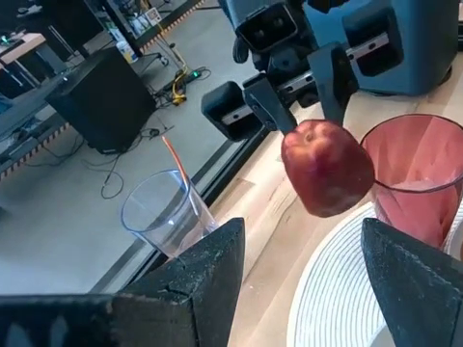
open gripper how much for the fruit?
51 millimeters
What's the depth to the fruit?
195 millimeters
